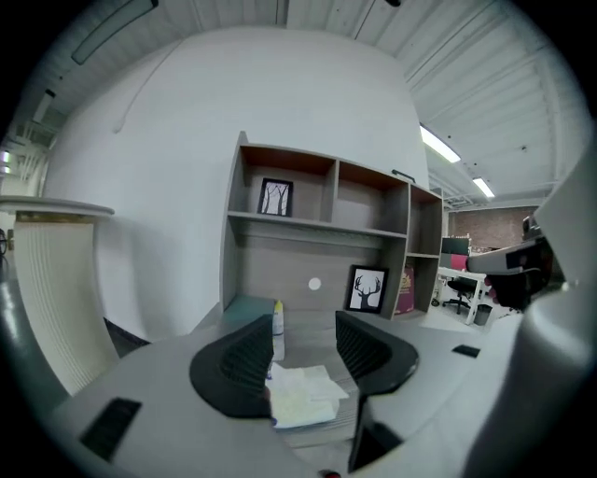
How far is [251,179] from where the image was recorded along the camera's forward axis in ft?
1.619

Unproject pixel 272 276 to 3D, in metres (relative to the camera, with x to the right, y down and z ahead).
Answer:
(-0.104, 0.137, 0.517)

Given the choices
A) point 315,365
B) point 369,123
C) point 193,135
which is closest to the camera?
point 315,365

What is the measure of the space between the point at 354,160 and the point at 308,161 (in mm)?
252

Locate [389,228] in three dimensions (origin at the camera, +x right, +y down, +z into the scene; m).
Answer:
(0.380, -0.053, 0.546)

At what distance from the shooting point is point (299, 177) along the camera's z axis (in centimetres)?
52.0

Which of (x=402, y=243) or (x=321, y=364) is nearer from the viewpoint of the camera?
(x=321, y=364)

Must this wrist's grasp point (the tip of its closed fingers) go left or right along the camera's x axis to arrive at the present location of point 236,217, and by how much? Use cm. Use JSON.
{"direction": "left", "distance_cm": 20.2}

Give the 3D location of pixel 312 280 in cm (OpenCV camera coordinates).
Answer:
(4.9, 15.7, 54.0)

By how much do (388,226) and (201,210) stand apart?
2.505ft

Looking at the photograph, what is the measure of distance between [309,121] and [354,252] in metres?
0.601

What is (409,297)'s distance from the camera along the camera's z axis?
52.1 centimetres

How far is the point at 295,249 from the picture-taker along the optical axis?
1.721 ft

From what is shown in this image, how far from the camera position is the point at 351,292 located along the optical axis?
1.814 feet

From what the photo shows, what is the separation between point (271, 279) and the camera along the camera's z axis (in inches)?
20.35

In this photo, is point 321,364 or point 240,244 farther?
point 240,244

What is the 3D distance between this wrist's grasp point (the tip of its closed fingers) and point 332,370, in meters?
0.328

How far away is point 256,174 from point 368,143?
21.11 inches

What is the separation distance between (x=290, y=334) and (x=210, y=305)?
1.144 ft

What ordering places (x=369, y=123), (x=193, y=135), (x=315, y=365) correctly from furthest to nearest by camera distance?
(x=369, y=123) > (x=193, y=135) > (x=315, y=365)

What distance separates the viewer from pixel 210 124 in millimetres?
454

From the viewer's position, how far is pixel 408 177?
58.1cm

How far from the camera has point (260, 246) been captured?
19.90 inches

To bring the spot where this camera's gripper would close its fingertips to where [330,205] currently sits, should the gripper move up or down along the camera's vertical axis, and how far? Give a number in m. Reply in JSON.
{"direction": "up", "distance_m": 0.163}

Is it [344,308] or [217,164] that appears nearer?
[217,164]

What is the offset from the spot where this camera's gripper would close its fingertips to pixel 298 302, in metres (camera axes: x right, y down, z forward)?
(-0.018, 0.191, 0.425)

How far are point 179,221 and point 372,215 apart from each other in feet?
2.629
